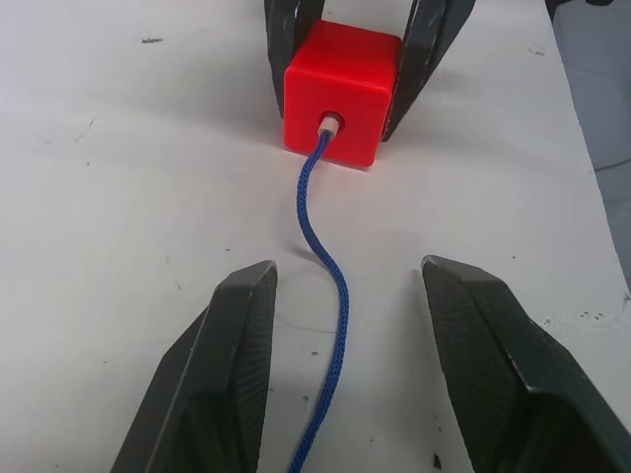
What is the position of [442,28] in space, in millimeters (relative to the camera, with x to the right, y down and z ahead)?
(33, -55, 102)

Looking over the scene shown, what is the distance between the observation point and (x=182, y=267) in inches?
3.95

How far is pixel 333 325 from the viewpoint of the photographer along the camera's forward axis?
0.095 metres

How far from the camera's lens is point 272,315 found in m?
0.090

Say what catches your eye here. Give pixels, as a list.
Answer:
- dark-blue lace (315, 242)

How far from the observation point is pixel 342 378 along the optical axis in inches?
3.49

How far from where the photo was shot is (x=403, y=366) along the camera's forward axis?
9.1 cm

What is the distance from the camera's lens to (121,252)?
0.332 ft

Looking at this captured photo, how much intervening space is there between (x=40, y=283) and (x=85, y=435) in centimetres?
3.9

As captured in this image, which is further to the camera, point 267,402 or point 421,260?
point 421,260

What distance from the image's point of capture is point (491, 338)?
0.064m

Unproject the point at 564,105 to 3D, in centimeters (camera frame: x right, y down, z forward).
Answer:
(9.7, -5.1, 15.0)

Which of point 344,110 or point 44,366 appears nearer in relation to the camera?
point 44,366

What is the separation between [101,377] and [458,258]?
0.093 metres

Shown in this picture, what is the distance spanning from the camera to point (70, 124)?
0.123 metres

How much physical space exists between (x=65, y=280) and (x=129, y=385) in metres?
0.033

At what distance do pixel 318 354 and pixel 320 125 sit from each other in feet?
0.206

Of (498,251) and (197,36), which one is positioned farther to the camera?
(197,36)
